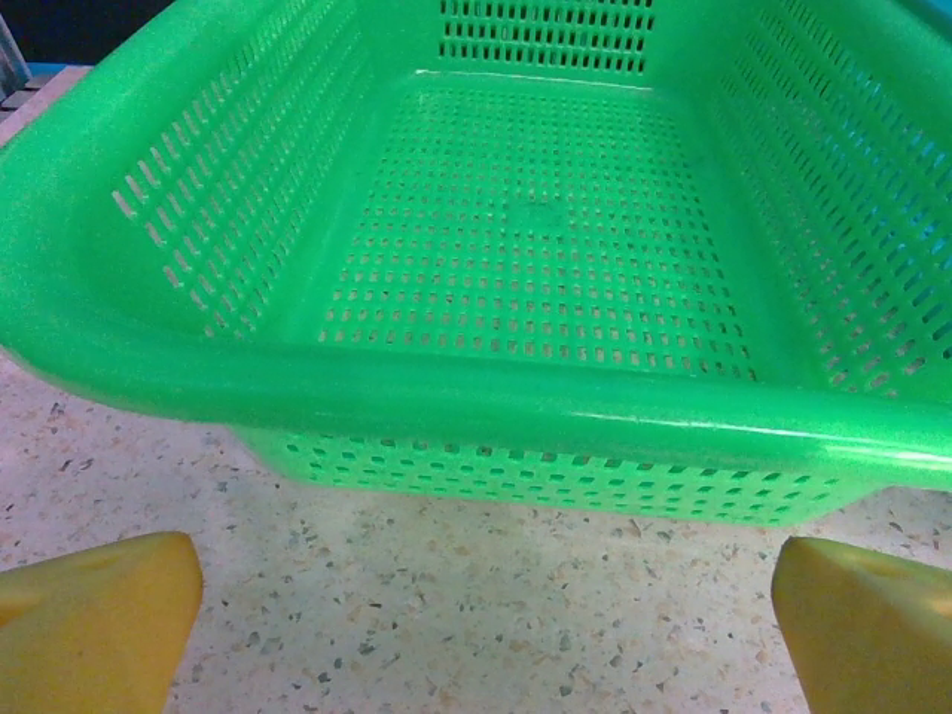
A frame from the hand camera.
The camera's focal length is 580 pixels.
the green basket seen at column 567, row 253 offset from gripper (L/R)	right 3.6 cm
jaw tips to the green basket forward along the gripper's axis	18.6 cm
